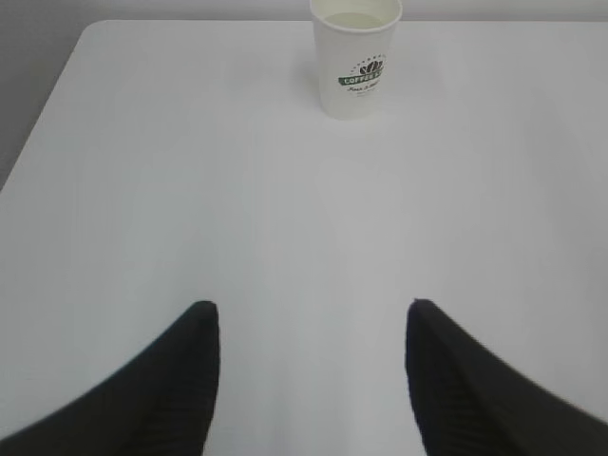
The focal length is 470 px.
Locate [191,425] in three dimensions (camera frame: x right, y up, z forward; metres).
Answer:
(-0.023, -0.043, 0.096)

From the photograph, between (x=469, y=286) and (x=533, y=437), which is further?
(x=469, y=286)

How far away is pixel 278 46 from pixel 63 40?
32.8 centimetres

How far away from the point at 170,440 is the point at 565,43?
670 mm

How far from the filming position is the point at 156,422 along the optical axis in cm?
7.6

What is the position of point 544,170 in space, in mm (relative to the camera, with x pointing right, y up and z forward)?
(235, 41, 460)

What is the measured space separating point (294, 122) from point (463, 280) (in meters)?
0.24

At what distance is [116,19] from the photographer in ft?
2.13

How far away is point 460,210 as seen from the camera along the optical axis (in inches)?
16.93

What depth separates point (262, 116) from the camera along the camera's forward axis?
20.05 inches

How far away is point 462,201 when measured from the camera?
436mm

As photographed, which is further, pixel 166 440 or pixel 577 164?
pixel 577 164

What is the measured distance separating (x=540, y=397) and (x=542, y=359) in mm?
311

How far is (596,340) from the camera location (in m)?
0.35

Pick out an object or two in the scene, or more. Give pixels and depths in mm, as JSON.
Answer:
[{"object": "cup", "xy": [357, 59], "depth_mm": 436}]

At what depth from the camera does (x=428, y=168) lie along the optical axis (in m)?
0.46

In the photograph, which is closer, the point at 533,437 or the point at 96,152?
the point at 533,437

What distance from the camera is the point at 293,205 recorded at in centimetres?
43.3
